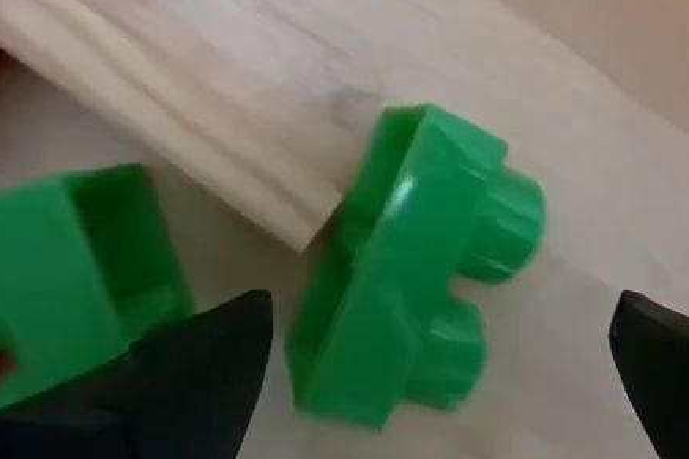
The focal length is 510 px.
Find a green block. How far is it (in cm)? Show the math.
Position in the image: (443, 213)
Edge pixels: (354, 421), (482, 131)
Size in pixels = √((482 - 354)² + (421 - 131)²) = 317 px
Physical size ≈ 6.6 cm
Distance = focal length × physical size / size in pixels = 510 × 6.6 / 317 = 10.6 cm
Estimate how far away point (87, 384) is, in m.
0.06
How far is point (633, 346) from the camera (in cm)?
9.7
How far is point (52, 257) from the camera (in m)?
0.09
